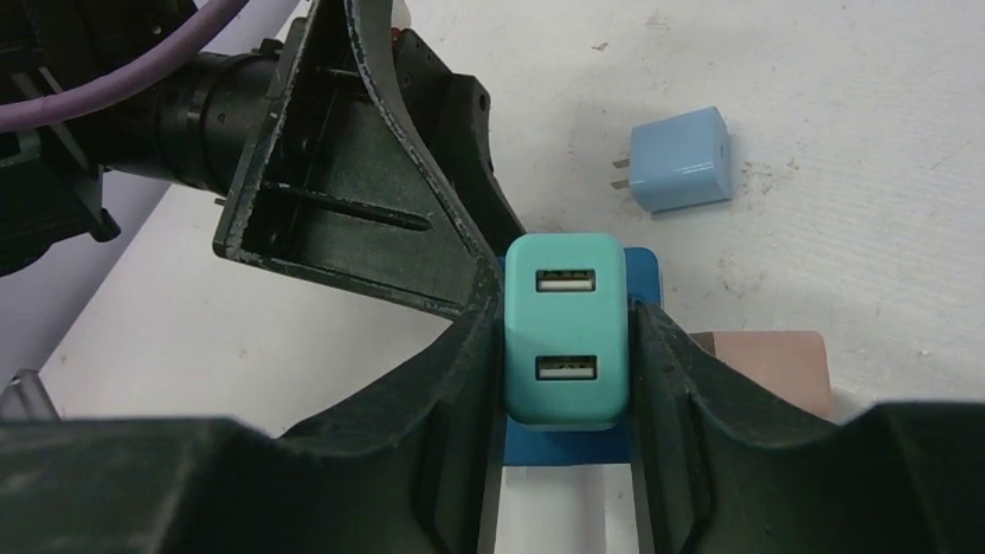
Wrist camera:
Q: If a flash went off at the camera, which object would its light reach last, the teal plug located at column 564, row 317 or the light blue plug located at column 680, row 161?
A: The light blue plug.
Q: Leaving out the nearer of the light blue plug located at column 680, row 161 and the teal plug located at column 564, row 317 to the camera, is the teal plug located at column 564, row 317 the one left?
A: No.
